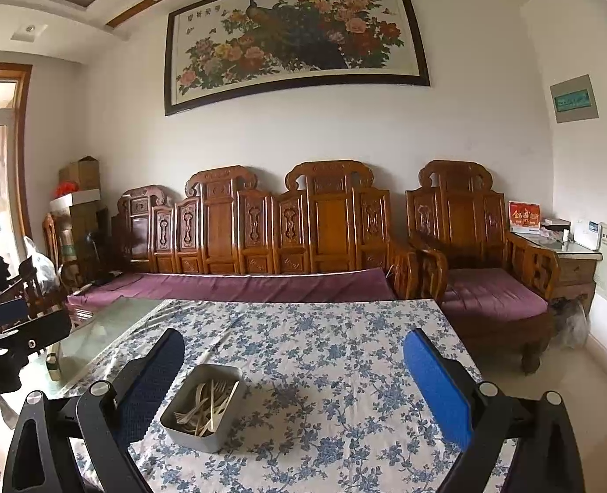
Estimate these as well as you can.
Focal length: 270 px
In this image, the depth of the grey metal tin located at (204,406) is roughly 0.46 metres.
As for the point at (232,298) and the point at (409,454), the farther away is the point at (232,298).
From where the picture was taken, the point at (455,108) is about 1.37 metres away.
